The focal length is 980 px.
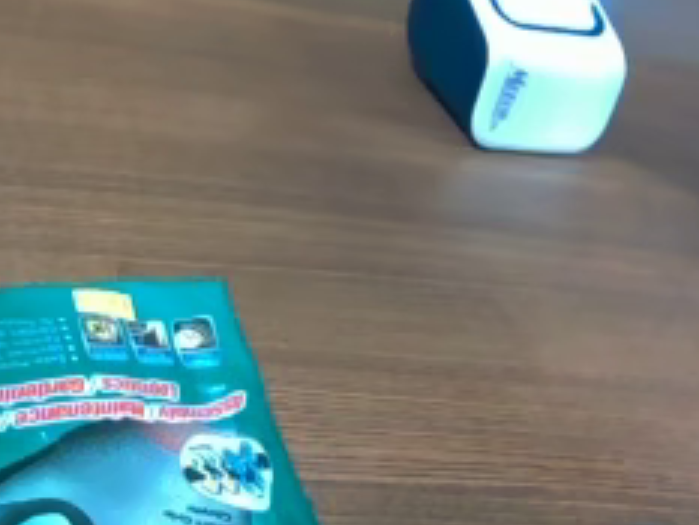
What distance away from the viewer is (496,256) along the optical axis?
18.69 inches

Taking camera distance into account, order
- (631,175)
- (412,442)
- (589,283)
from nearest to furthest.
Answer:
1. (412,442)
2. (589,283)
3. (631,175)

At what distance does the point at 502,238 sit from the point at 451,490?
0.172 metres

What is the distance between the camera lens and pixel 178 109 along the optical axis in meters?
0.487

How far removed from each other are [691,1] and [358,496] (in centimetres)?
52.6

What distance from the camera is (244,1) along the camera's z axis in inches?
24.30

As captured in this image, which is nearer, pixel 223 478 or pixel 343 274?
pixel 223 478

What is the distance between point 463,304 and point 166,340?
15.1 cm

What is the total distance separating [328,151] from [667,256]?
177 mm

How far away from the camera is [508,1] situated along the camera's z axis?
1.794 ft

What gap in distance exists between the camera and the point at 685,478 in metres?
0.395

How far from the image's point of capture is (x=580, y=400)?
1.343ft

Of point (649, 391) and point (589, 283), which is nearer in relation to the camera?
point (649, 391)

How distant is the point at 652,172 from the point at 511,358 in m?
0.229

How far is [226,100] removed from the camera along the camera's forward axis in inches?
20.13

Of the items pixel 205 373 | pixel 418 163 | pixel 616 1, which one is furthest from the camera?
pixel 616 1

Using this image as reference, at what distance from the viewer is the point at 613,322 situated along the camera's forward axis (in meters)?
0.463

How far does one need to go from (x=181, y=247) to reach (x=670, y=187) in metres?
0.313

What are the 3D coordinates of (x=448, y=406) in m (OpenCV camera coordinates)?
(0.035, 0.054, 0.380)

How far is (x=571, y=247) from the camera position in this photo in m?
0.504

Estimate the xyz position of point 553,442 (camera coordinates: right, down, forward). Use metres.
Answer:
(0.072, 0.066, 0.384)

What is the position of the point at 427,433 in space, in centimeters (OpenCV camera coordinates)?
(2.6, 6.1, 36.5)
